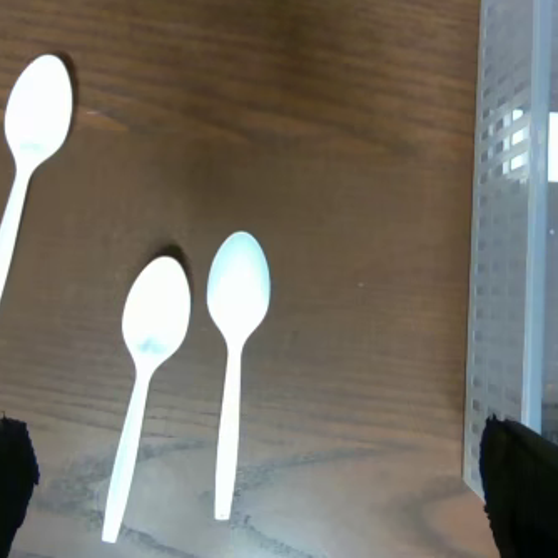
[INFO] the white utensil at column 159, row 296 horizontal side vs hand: Left
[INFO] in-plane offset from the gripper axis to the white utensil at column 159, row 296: 52 millimeters to the left and 86 millimeters down
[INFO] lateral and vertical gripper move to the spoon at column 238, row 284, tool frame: 7 millimeters to the left and 85 millimeters down
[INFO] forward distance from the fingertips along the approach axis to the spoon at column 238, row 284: 213 millimeters
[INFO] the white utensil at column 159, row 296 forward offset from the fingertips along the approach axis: 201 millimeters
